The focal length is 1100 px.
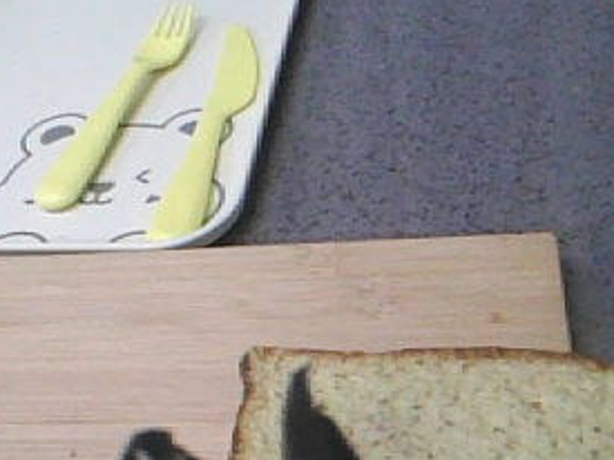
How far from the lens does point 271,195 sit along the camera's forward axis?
0.469 meters

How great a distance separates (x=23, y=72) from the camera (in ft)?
1.871

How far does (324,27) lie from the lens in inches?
22.43

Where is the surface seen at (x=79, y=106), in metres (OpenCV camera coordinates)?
(-0.113, -0.062, 0.538)

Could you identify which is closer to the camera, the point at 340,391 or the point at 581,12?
the point at 340,391

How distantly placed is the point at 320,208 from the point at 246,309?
0.259 ft

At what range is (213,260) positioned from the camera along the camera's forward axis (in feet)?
1.365

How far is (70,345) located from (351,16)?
0.856 ft

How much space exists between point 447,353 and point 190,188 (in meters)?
0.161

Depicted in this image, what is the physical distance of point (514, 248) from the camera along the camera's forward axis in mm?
399

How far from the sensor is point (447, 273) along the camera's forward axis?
39.5cm

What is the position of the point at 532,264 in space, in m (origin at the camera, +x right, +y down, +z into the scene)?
(0.078, 0.012, 0.393)

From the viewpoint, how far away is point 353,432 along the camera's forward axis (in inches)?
12.99

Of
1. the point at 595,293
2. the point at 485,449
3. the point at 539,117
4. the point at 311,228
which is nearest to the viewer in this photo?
the point at 485,449

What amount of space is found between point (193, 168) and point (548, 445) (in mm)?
217

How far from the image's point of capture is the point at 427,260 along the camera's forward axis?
40.1 centimetres

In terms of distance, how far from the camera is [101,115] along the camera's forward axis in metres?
0.511

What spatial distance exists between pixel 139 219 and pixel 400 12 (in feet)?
0.635

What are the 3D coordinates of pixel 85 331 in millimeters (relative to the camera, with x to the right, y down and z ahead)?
(-81, 37, 396)

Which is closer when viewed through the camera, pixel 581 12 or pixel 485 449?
pixel 485 449

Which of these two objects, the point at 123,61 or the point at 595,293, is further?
the point at 123,61

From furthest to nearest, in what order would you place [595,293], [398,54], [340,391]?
[398,54] → [595,293] → [340,391]

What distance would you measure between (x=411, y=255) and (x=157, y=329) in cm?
9.6
